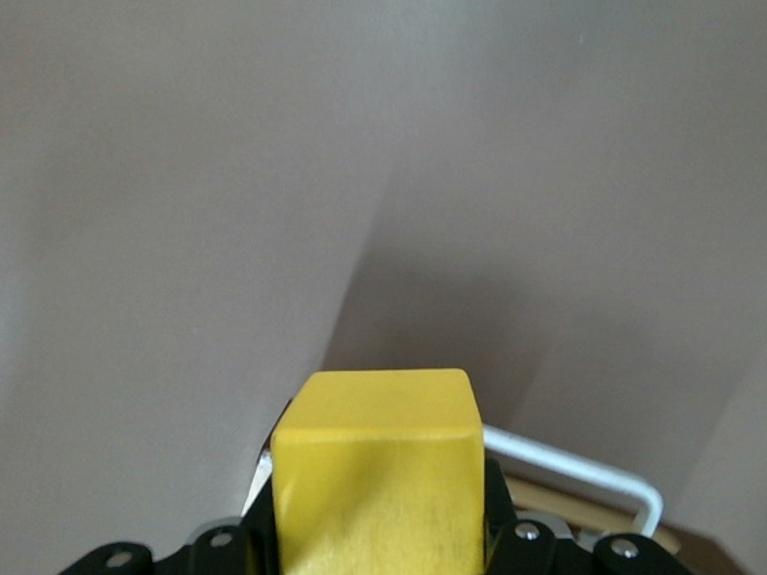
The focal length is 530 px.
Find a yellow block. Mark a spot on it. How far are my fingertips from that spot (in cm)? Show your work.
Where the fingertips would meet: at (387, 484), depth ≈ 16.4 cm
Yellow block: at (378, 447), depth ≈ 11.6 cm
Ahead = object depth - fingertip depth = 11.6 - 16.4 = -4.8 cm
Right of the fingertips ≈ 0.1 cm
Down from the fingertips ≈ -2.5 cm
Total distance = √(ahead² + right² + down²) = √((-4.8)² + 0.1² + (-2.5)²) = 5.4 cm
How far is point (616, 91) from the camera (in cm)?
40.5
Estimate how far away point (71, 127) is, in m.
0.404
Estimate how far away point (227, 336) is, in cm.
44.5
